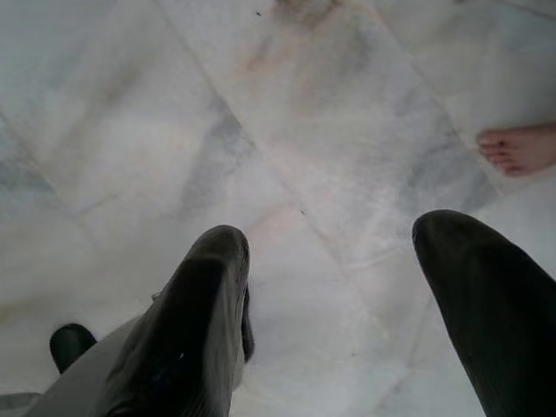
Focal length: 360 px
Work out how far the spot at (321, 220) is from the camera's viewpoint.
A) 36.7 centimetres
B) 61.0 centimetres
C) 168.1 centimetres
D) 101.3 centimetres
B
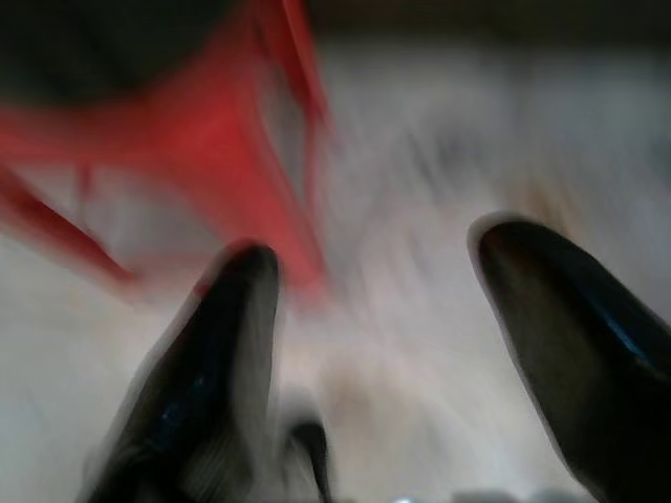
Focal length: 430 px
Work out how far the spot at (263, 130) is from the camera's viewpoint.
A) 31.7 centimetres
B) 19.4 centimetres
A
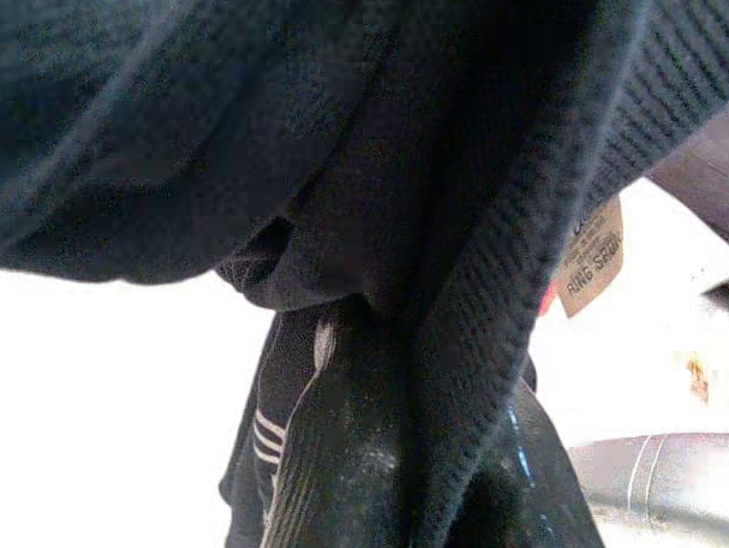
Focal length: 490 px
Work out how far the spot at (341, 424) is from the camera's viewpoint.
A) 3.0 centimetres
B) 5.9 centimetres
B
